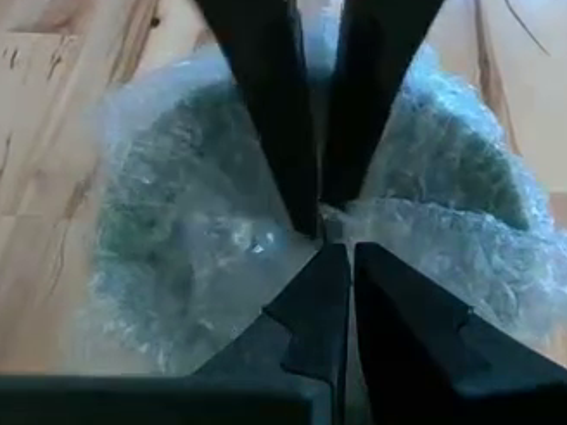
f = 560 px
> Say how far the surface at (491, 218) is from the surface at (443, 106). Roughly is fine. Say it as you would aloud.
one inch
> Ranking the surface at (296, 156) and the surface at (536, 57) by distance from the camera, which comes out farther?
the surface at (536, 57)
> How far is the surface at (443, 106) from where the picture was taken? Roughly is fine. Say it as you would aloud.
five inches
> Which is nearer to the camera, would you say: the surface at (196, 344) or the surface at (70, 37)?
the surface at (196, 344)
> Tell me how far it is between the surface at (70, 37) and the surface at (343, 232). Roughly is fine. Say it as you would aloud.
nine inches
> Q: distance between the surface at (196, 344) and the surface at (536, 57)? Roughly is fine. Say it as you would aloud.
nine inches
